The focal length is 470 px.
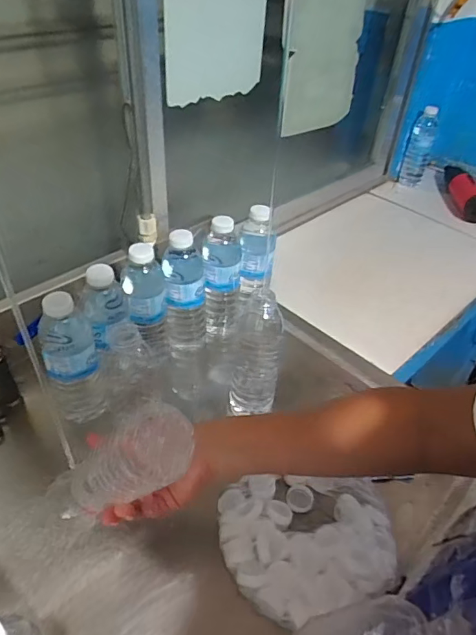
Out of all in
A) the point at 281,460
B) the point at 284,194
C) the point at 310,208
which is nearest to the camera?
the point at 281,460

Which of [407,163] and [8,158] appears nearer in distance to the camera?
[8,158]

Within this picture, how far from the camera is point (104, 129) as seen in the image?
35.51 inches

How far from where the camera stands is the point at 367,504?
1.807ft

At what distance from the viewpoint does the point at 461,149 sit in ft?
4.298

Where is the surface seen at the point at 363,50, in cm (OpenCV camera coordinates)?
(32.4, -68.9, 121.1)

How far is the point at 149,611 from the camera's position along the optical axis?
487 mm

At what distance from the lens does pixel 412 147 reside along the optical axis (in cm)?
127.4

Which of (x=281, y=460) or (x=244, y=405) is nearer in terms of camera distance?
(x=281, y=460)

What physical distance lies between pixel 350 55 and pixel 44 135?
0.617 meters

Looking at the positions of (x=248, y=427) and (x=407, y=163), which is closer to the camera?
(x=248, y=427)

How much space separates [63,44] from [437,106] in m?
0.925

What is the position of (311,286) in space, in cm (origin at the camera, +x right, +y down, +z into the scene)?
(15.8, -6.8, 101.4)

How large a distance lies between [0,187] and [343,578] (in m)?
0.732

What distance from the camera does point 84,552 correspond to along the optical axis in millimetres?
514

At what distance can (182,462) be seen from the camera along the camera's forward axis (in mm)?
352

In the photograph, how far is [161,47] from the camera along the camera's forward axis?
652 mm

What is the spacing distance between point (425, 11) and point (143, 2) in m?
0.792

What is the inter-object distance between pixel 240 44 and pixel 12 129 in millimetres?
438

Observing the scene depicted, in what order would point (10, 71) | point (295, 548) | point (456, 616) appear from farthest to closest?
point (10, 71) → point (295, 548) → point (456, 616)

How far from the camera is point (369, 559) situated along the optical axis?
492 mm

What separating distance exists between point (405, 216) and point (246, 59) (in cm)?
54.3

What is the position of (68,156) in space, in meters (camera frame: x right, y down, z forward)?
(-0.310, -0.294, 0.858)
